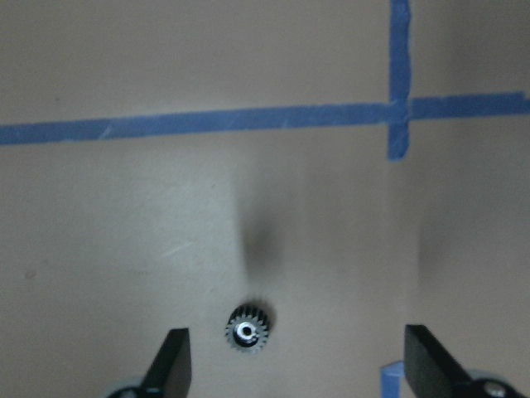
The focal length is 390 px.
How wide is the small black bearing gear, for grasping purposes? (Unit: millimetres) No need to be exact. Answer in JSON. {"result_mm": 21}
